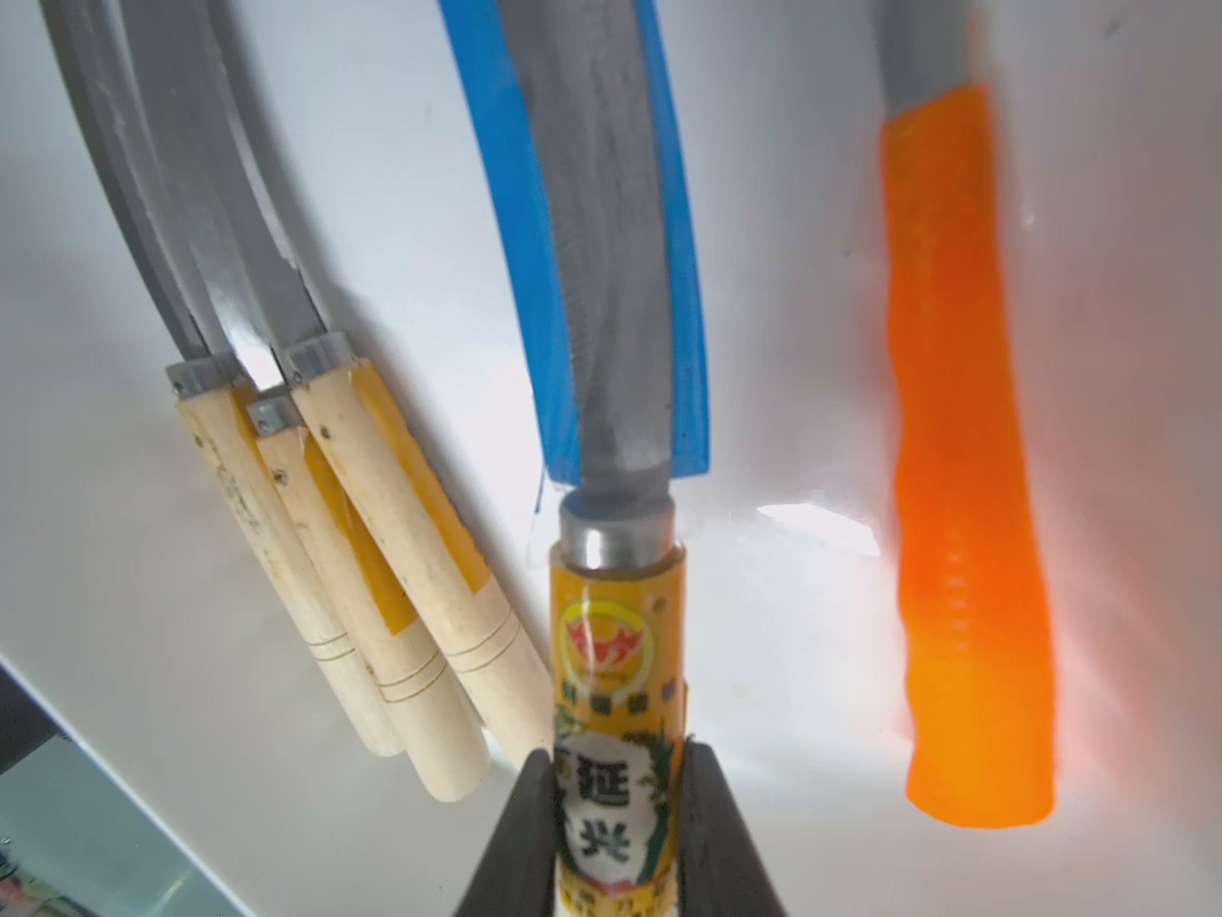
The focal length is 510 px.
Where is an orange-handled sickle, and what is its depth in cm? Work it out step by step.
Pixel: (974, 609)
Endpoints: (952, 90), (984, 827)
Size in the image = √((984 − 952)² + (827 − 90)²) = 738 px
Physical size ≈ 14.9 cm
Distance from the camera = focal length × physical size ÷ size in the image = 510 × 14.9 ÷ 738 = 10.3 cm
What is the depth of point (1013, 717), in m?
0.112
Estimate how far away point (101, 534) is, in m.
0.132
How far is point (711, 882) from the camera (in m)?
0.062
